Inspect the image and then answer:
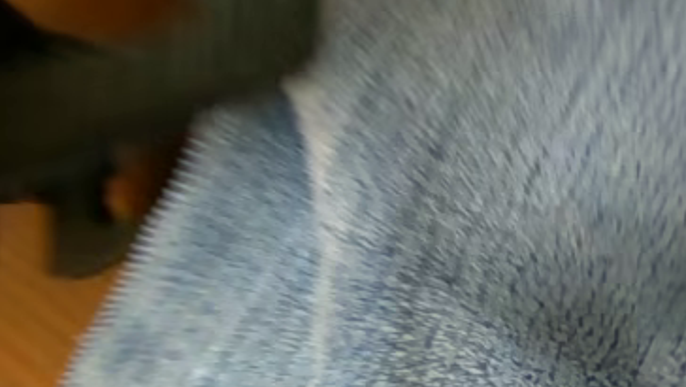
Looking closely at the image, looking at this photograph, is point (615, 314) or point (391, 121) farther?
point (391, 121)

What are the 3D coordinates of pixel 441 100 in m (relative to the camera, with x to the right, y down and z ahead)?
(0.024, -0.022, 0.148)

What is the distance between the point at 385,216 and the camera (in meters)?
0.151

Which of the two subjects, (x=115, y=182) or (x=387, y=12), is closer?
(x=387, y=12)

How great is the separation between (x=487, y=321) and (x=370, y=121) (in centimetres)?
5.6

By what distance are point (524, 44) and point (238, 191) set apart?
0.083 meters

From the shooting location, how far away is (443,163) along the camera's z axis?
0.146m

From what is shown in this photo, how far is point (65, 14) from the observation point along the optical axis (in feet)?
0.682

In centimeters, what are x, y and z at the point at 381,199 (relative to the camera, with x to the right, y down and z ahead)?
(0.9, 0.2, 15.2)

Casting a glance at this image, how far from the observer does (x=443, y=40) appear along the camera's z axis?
0.492 feet

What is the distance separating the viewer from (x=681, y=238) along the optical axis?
0.123m

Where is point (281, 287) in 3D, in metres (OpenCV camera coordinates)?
(-0.016, 0.025, 0.160)

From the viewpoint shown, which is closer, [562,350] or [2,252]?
[562,350]

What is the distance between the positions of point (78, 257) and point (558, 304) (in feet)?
0.399

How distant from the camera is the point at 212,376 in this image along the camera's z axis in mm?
166

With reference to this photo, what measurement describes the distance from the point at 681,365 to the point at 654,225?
0.092 feet

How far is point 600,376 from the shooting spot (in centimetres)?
12.6

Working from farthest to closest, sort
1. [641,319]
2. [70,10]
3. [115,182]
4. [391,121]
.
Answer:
[70,10]
[115,182]
[391,121]
[641,319]

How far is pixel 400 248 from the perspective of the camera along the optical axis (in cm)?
14.8

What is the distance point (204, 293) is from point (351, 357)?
48mm

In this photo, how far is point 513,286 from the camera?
0.136 m

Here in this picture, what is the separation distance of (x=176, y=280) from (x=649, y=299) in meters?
0.122

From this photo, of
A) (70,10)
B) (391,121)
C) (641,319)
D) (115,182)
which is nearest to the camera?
(641,319)
